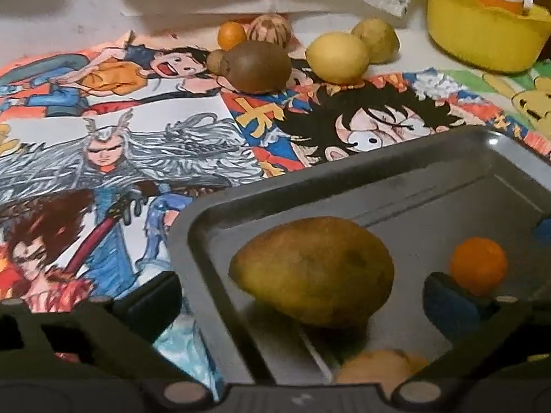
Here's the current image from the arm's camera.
Suppose the metal tray at (504,156) gets flicked horizontally so it leaves the picture as soon as possible. Does it go right or left?
right
If this photo were printed and then turned round through a full circle, which side would the metal tray at (504,156) be on, left or right?
right
